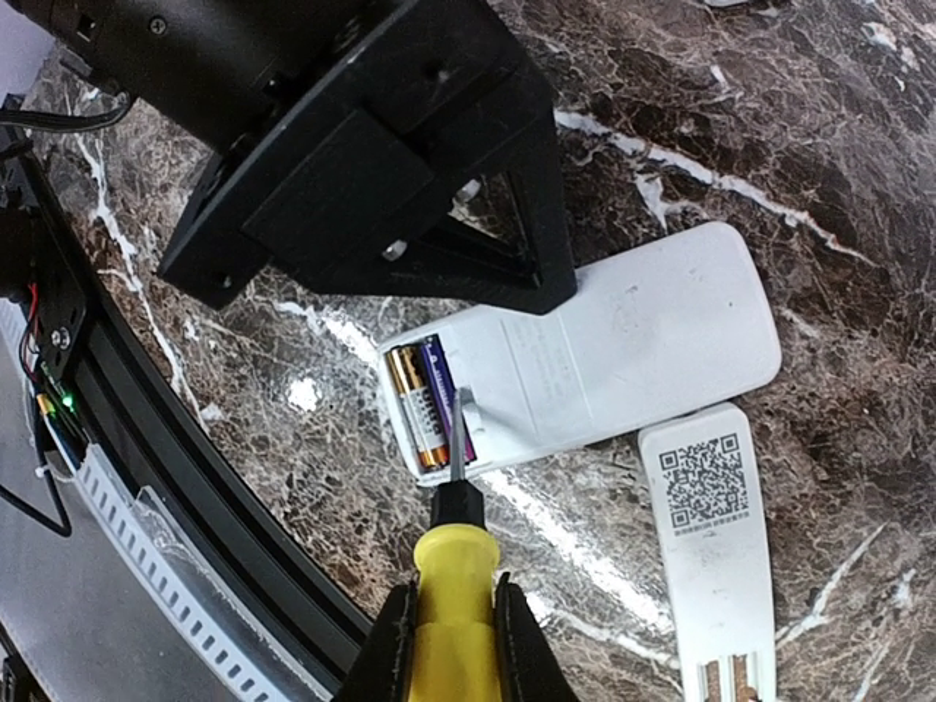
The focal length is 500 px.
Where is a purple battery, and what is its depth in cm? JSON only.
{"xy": [430, 350], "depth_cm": 16.8}
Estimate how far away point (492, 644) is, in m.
0.07
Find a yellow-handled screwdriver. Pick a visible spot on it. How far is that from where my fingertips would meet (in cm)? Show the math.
Where the fingertips would meet: at (456, 606), depth: about 9.4 cm
Yellow-handled screwdriver: at (457, 555), depth: about 9.3 cm
Ahead = object depth - fingertip depth = 9.3 - 9.4 = -0.1 cm
Right of the fingertips: about 0.0 cm
Down from the fingertips: about -1.2 cm
Total distance = sqrt(ahead^2 + right^2 + down^2) = sqrt((-0.1)^2 + 0.0^2 + (-1.2)^2) = 1.2 cm
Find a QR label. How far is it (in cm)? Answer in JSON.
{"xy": [704, 474], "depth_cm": 13.7}
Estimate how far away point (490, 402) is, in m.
0.16
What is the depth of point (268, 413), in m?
0.21
